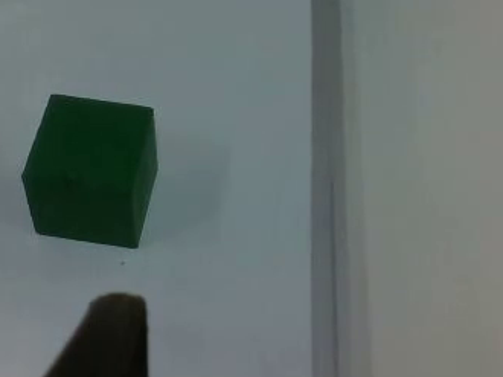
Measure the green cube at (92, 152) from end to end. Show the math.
True size ~ 6.5 cm
Edge pixels: (79, 239), (101, 99)
Size in the image = sqrt((101 - 79)**2 + (239 - 99)**2) = 142 px
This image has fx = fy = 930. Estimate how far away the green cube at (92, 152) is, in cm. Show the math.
Distance = focal length * true size / size in the image = 930 * 6.5 / 142 = 42.6 cm
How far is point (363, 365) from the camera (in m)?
0.39
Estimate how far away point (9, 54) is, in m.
0.52
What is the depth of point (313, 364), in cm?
38.9
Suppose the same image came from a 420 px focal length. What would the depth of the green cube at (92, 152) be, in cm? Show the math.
Distance = focal length * true size / size in the image = 420 * 6.5 / 142 = 19.2 cm
